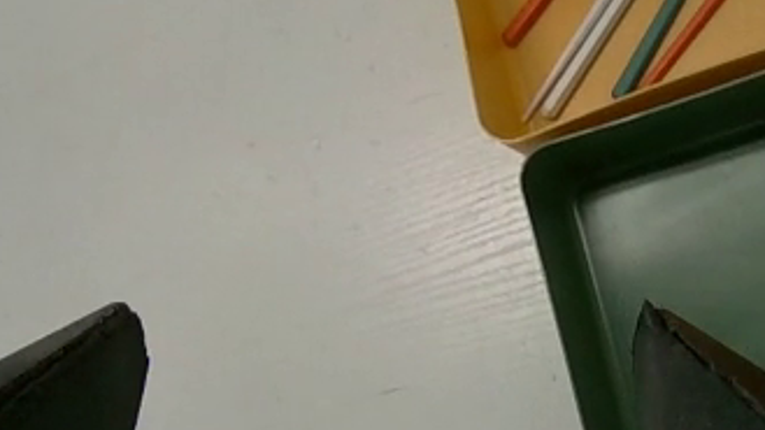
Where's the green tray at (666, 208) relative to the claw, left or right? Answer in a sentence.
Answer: From the hand's current position, the green tray at (666, 208) is to the right.
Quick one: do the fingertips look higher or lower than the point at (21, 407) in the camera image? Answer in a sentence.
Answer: In the camera image, the fingertips appear higher than the point at (21, 407).
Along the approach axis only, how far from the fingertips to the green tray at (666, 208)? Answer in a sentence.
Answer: Depth-wise, along the approach, the green tray at (666, 208) lies in front of the fingers by 17.0 cm.
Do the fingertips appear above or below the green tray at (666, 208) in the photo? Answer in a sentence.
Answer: In the photo, the fingertips are below the green tray at (666, 208).
